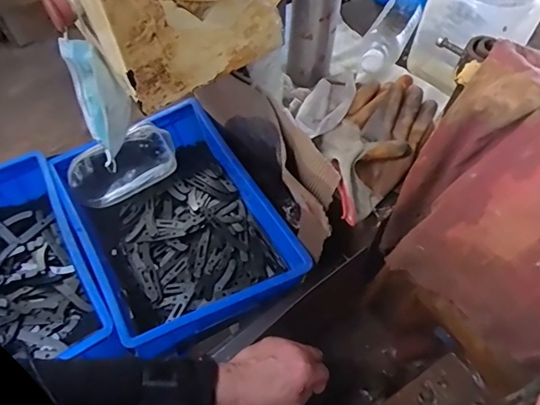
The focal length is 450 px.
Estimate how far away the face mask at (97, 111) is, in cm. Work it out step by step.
Endpoints: (66, 37), (115, 172)
True size ≈ 18.5 cm
Apparent size = √((115 - 66)² + (172 - 37)²) = 144 px
Distance from the camera = focal length · true size / apparent size = 450 · 18.5 / 144 = 57.8 cm
